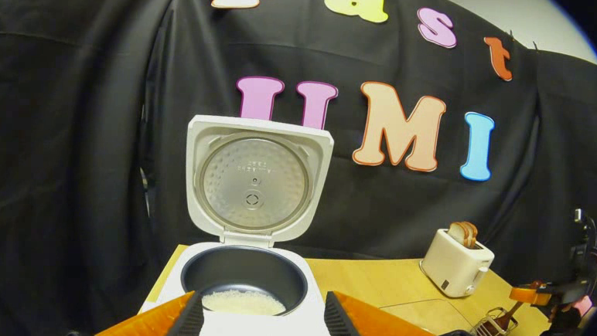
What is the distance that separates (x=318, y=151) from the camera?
0.372m

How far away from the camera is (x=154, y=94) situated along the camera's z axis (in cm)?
59.8

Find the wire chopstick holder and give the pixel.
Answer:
[490, 327]

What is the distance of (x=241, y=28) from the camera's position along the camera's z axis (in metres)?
0.679

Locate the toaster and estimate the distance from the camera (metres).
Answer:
[456,263], 0.519 metres

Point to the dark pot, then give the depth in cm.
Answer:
[243, 303], 37.5 cm

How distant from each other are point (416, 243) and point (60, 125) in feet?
3.745

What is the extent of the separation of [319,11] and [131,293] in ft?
4.126

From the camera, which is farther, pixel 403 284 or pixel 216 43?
pixel 216 43

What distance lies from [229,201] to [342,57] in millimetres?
604

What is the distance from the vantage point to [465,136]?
0.739 m

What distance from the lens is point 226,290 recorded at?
0.408 m

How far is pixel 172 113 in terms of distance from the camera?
0.626m

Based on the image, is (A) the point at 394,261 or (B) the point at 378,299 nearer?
(B) the point at 378,299

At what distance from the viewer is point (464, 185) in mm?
765

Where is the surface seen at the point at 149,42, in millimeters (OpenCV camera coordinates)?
(-409, -433, 538)

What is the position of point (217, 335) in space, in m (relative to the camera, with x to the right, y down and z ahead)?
(-0.078, 0.196, 0.189)

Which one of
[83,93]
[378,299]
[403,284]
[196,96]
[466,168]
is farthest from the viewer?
[466,168]

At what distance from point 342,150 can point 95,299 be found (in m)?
0.942

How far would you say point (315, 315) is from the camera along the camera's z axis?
0.841 feet
